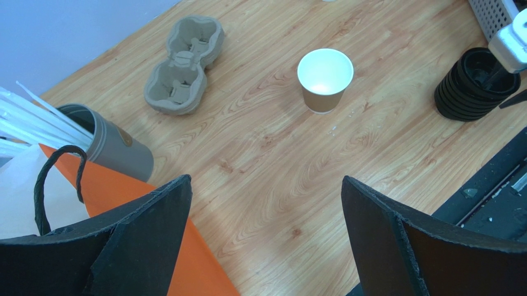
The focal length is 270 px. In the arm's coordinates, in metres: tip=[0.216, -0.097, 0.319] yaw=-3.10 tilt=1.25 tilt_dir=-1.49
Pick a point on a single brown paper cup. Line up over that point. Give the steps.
Single brown paper cup: pixel (324, 77)
Going straight down, the gripper lands at: (291, 231)
Error right in the image ≈ 0.065 m
Error up in the image ≈ 0.238 m
Image right, in the arm's axes = (cos(yaw), sin(yaw)) = (cos(-3.10), sin(-3.10)) = (-0.999, -0.042)
Image up, in the arm's axes = (-sin(yaw), cos(yaw)) = (0.042, -0.999)
Move = error right × image right + error up × image up = 0.065 × (-0.999, -0.042) + 0.238 × (0.042, -0.999) = (-0.055, -0.240) m
Goal = tip + move = (0.216, -0.097) + (-0.055, -0.240) = (0.161, -0.337) m
Distance to move = √((-0.055)² + (-0.240)²) = 0.246 m
Lined up to begin with (within 0.02 m)? 0.246 ≥ 0.02, so no
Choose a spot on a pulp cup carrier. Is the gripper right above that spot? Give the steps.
Pulp cup carrier: pixel (183, 64)
Going straight down, the gripper lands at: (291, 231)
Error right in the image ≈ -0.193 m
Error up in the image ≈ 0.296 m
Image right, in the arm's axes = (cos(yaw), sin(yaw)) = (cos(-3.10), sin(-3.10)) = (-0.999, -0.042)
Image up, in the arm's axes = (-sin(yaw), cos(yaw)) = (0.042, -0.999)
Move = error right × image right + error up × image up = -0.193 × (-0.999, -0.042) + 0.296 × (0.042, -0.999) = (0.205, -0.288) m
Goal = tip + move = (0.216, -0.097) + (0.205, -0.288) = (0.421, -0.385) m
Distance to move = √(0.205² + (-0.288)²) = 0.354 m
Lined up (within 0.02 m)? 0.354 ≥ 0.02, so no
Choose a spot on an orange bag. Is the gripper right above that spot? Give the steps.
Orange bag: pixel (185, 265)
Going straight down, the gripper lands at: (291, 231)
Error right in the image ≈ -0.124 m
Error up in the image ≈ -0.050 m
Image right, in the arm's axes = (cos(yaw), sin(yaw)) = (cos(-3.10), sin(-3.10)) = (-0.999, -0.042)
Image up, in the arm's axes = (-sin(yaw), cos(yaw)) = (0.042, -0.999)
Move = error right × image right + error up × image up = -0.124 × (-0.999, -0.042) + (-0.050) × (0.042, -0.999) = (0.122, 0.055) m
Goal = tip + move = (0.216, -0.097) + (0.122, 0.055) = (0.338, -0.042) m
Distance to move = √(0.122² + 0.055²) = 0.134 m
Lined up (within 0.02 m)? 0.134 ≥ 0.02, so no
